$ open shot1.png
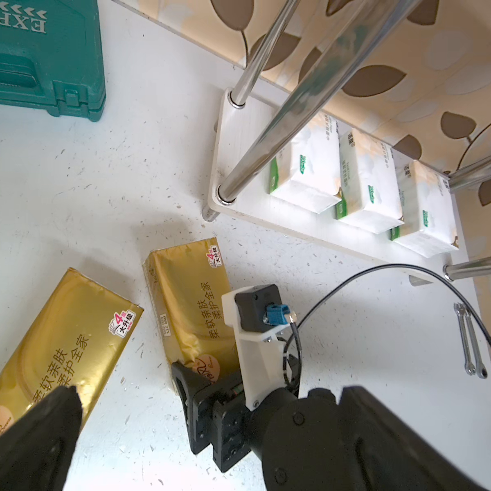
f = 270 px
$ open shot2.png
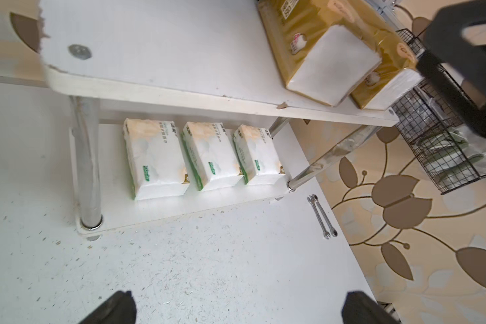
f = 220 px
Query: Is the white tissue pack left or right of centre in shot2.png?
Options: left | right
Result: left
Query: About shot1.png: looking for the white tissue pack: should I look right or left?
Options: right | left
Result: right
